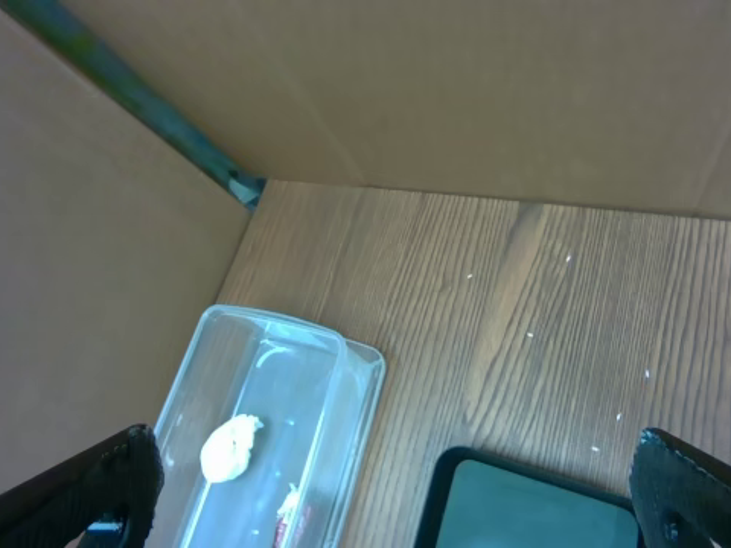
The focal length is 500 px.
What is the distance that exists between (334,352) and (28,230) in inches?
12.94

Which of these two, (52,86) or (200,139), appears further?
(200,139)

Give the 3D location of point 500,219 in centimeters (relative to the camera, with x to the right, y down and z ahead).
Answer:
(16.0, -6.4, 57.6)

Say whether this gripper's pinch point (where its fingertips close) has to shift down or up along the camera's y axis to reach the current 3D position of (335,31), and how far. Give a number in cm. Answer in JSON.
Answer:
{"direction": "up", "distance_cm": 23.4}

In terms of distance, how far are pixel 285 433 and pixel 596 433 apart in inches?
13.13

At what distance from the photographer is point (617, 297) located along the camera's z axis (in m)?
0.488

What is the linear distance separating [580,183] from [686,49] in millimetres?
196

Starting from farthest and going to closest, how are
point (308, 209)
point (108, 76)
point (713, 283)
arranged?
1. point (308, 209)
2. point (108, 76)
3. point (713, 283)

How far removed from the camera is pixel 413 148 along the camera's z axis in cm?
54.1

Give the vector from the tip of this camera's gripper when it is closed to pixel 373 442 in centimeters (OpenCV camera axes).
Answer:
(0.5, 14.7, 43.8)

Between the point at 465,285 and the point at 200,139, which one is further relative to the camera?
the point at 200,139

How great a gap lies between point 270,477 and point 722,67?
0.561 m

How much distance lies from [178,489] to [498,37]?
1.814 feet

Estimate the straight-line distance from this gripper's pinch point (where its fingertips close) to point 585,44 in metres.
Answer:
0.341

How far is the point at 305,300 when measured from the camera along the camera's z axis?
0.643m

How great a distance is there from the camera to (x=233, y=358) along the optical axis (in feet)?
1.992

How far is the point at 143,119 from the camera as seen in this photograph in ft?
1.984

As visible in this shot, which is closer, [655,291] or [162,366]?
[655,291]

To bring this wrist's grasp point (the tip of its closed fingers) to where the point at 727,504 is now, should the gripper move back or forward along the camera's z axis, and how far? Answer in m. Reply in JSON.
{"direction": "back", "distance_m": 0.029}

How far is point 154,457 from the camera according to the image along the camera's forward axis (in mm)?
97

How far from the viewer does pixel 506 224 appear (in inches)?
22.43

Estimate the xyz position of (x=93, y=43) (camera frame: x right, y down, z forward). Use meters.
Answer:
(-0.289, -0.247, 0.539)

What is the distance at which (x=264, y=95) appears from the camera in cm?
53.5

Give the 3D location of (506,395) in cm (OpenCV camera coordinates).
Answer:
(14.4, 12.3, 49.6)

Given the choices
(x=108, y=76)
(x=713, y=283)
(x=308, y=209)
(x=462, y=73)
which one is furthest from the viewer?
(x=308, y=209)

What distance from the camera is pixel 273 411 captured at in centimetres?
59.1

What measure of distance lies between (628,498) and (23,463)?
1.892 feet
